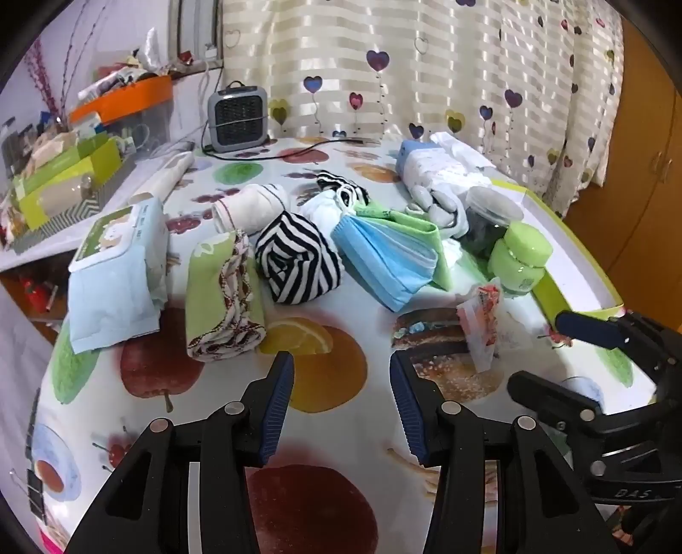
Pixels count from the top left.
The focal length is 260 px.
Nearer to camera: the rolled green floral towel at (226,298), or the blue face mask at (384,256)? The rolled green floral towel is nearer.
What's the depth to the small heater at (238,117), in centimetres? Somewhere near 39.7 centimetres.
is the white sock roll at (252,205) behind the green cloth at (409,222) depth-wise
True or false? True
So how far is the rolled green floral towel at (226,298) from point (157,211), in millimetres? Somewhere around 148 millimetres.
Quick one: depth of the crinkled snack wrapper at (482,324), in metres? Around 0.168 metres.
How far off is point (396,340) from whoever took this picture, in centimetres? That's 18.7 centimetres.
